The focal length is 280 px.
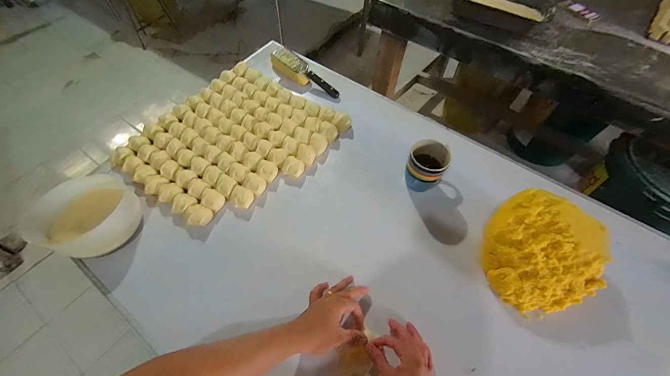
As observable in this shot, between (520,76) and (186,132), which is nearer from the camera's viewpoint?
(186,132)

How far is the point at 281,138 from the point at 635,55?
1.321m

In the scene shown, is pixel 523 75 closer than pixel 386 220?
No

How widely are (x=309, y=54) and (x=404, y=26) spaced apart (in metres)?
1.503

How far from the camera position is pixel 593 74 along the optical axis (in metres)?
0.934

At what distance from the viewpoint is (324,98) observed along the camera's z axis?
88.2 cm

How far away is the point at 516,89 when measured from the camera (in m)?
1.736

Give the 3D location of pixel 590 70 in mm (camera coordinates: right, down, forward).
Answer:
(839, -387, 936)

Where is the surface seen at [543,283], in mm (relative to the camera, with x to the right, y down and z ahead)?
(375, 172, 512)

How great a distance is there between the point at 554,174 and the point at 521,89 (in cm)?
60.4

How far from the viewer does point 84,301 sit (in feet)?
4.500

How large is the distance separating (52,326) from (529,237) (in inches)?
75.37

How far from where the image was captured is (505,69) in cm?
171.9

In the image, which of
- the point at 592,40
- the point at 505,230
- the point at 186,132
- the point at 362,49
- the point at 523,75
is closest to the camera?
the point at 505,230

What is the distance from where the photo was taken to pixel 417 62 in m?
1.760

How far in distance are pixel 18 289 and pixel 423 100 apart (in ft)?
8.469

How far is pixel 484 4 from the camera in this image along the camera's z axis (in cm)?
119.2

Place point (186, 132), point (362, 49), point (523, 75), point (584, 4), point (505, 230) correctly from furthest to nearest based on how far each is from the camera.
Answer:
point (362, 49)
point (523, 75)
point (584, 4)
point (186, 132)
point (505, 230)

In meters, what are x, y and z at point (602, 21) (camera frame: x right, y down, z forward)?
(1.118, -0.697, 1.191)

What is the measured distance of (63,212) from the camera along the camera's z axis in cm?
58.1

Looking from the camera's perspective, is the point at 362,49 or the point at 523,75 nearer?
the point at 523,75

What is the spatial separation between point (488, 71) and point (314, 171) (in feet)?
5.356

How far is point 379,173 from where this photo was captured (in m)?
0.725
